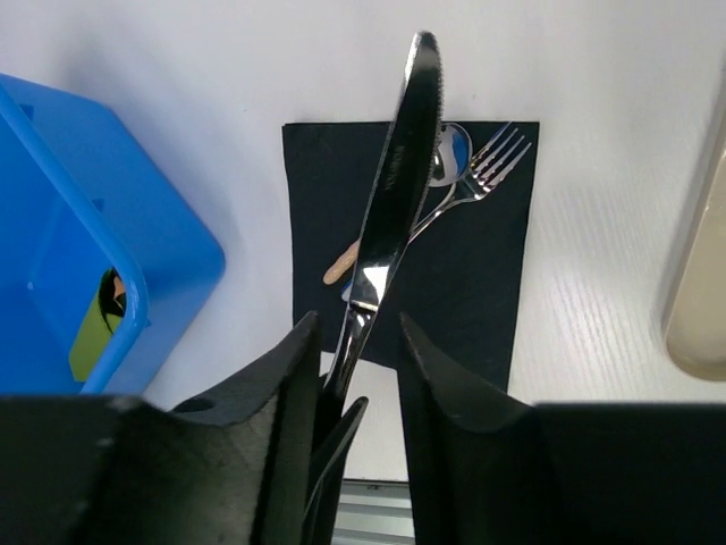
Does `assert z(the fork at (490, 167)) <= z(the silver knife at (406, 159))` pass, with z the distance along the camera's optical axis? no
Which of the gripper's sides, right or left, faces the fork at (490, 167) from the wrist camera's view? right
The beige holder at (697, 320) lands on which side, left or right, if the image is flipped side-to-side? left
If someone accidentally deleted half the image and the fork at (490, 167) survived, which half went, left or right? left
